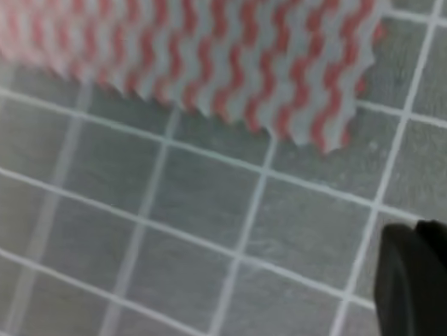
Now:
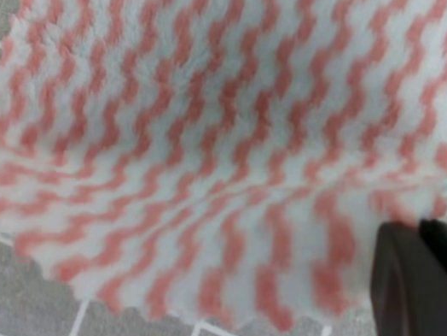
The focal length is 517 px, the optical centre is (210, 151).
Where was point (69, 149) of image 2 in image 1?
out of view
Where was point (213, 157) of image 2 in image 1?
out of view
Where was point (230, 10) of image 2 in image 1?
out of view
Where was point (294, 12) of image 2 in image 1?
out of view
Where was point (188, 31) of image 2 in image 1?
out of view
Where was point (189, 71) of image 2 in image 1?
out of view
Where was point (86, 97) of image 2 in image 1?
out of view
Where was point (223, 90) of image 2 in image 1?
out of view
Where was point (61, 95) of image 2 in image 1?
out of view
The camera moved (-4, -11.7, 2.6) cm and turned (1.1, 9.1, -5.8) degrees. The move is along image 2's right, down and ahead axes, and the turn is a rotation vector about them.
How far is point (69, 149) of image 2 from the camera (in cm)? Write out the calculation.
Same point in image 1: out of view, so can't triangulate
Depth by eye ≈ 17.6 cm
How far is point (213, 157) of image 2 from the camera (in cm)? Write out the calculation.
Same point in image 1: out of view, so can't triangulate
Depth by eye ≈ 17.0 cm
